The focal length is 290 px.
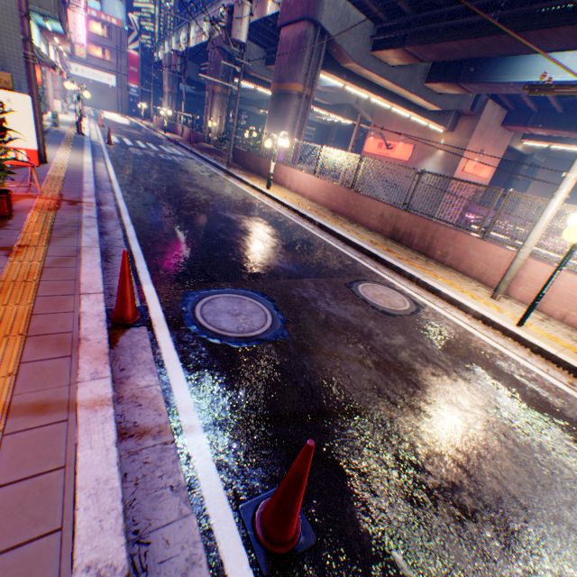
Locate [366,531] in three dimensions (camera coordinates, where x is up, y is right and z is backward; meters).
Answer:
(-1.69, 0.54, -2.00)

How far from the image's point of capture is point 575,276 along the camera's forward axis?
19.6 feet

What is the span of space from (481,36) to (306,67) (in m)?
8.33

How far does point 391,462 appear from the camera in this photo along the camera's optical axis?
2529 millimetres

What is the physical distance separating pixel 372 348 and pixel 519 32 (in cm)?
1498

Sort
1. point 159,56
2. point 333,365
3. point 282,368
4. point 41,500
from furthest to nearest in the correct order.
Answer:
point 159,56, point 333,365, point 282,368, point 41,500

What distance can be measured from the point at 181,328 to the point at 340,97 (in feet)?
120

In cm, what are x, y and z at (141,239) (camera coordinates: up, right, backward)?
(93, -279, -549)

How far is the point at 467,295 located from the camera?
6.46 metres

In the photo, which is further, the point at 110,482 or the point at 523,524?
the point at 523,524

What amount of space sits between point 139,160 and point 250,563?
15.5 m

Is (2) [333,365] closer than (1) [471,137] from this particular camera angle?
Yes

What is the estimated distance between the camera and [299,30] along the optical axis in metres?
15.7

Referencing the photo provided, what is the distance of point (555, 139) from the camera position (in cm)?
2677

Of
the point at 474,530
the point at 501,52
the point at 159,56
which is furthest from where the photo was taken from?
the point at 159,56

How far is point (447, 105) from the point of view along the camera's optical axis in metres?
22.0

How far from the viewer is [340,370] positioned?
136 inches

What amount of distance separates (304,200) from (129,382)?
11.6 metres

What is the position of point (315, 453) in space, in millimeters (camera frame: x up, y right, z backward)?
(-1388, 232, -2434)

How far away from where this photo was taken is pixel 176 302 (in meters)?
3.91

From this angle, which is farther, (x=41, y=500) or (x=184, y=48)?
(x=184, y=48)

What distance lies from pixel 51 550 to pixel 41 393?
1076mm

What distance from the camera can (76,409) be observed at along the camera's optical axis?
206 cm
